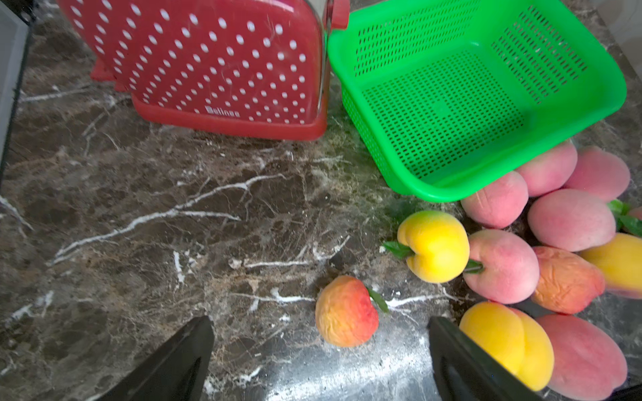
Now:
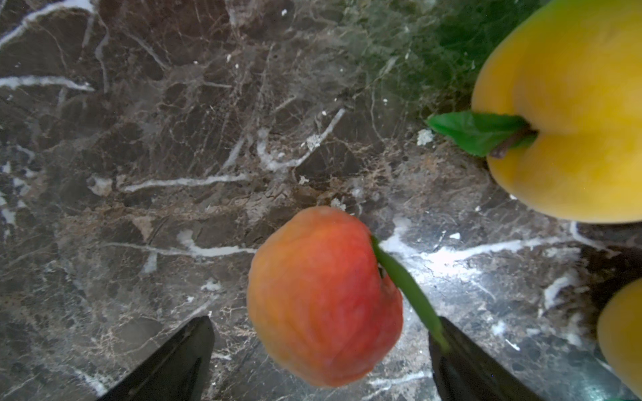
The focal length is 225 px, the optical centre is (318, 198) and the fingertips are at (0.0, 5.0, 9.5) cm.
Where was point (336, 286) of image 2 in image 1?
[356, 307]
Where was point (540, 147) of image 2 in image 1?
[416, 257]
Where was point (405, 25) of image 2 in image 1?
[372, 206]
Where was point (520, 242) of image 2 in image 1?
[425, 296]
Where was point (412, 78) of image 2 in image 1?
[375, 225]
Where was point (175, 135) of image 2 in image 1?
[276, 242]
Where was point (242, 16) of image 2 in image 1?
[309, 197]
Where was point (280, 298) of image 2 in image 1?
[332, 312]
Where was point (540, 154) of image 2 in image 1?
[416, 260]
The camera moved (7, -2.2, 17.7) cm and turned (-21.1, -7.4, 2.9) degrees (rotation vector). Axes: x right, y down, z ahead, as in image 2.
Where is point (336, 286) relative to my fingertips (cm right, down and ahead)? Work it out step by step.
Match in image 1: (356, 307)
Lens distortion: small, but non-square pixels can throw off triangulation
Depth ≈ 7.5 cm
Right of the camera ≈ 0.6 cm
Down from the camera ≈ 2.7 cm
From the fingertips = (right, down, depth) − fingertips = (0.6, 2.7, 7.5) − (0.0, 5.0, 9.5) = (0.6, -2.3, -2.0) cm
Between the fingers? no
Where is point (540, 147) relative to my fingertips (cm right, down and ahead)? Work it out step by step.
Match in image 1: (416, 257)
Lens distortion: small
Corrected for the turn = (416, 257) rotated by (21.1, 7.4, -2.9) degrees = (451, 168)
Parallax in x = 451 − 540 = -89 px
Pixels from centre = 451 − 318 = 133 px
Depth = (focal length × move right − pixels from centre × move ahead) / parallax = (225 × 7 − 133 × 17.7) / (-89) = (1575 − 2354.1) / (-89) = -779.1 / (-89) = 8.8 cm
Right of the camera = (x − centre x) × depth / focal length = (540 − 318) × 8.8 / 225 = 8.7 cm
Down from the camera = (y − centre y) × depth / focal length = (147 − 198) × 8.8 / 225 = -2.0 cm
From the fingertips = (right, down, depth) − fingertips = (8.7, -2.0, 8.8) − (0.0, 5.0, 9.5) = (8.7, -7.0, -0.7) cm
Between the fingers? no
